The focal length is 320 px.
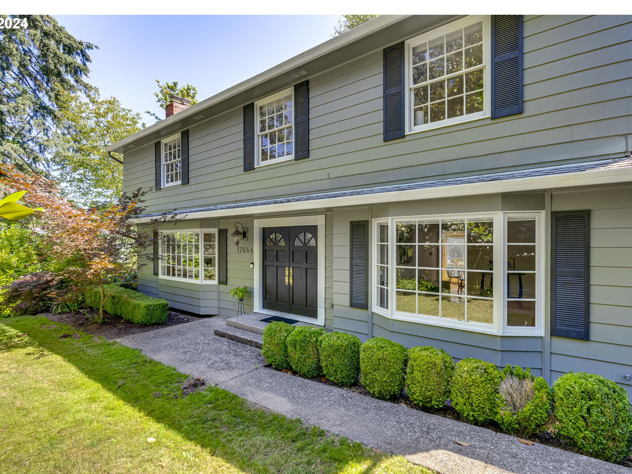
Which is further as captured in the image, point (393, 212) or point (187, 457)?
point (393, 212)

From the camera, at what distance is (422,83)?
4.81 m

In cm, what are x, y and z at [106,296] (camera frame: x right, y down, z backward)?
(-534, 154, -829)

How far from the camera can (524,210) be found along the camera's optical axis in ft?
12.5

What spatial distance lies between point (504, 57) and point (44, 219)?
8923 millimetres

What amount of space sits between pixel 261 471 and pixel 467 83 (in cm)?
515

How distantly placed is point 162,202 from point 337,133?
6.39 meters

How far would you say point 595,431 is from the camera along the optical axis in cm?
264

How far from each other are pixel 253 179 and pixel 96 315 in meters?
5.46

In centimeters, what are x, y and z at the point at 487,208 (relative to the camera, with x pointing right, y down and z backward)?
(216, -36, -397)

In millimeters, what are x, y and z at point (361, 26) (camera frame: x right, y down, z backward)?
(711, -3292, -5060)

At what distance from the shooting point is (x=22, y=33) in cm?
1258

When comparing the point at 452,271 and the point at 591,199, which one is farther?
the point at 452,271

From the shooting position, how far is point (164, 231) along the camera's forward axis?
31.3 feet

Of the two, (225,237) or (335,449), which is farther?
(225,237)

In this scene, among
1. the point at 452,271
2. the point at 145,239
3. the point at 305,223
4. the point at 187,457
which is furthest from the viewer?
the point at 145,239

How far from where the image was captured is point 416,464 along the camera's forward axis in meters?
2.58

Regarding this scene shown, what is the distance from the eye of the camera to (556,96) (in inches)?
150

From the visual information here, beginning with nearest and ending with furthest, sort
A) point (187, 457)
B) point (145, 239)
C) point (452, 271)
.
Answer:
point (187, 457)
point (452, 271)
point (145, 239)

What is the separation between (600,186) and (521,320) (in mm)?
1717

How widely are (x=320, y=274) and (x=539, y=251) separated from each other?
3.56 meters

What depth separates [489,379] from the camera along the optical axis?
3.17 meters

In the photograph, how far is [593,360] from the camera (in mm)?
3452
